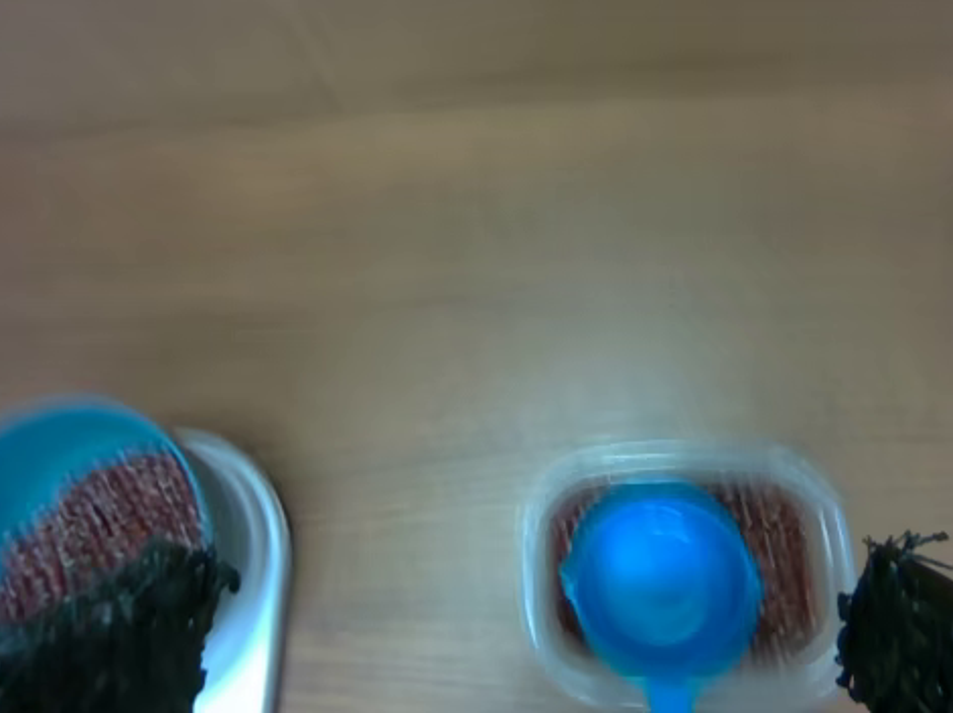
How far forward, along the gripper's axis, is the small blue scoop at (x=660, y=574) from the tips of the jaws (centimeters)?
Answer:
18.7 centimeters
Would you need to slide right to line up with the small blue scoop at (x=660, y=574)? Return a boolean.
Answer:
true
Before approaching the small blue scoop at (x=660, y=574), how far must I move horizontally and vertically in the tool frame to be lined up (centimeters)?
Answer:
right by 6.1 centimeters, then down by 17.6 centimeters
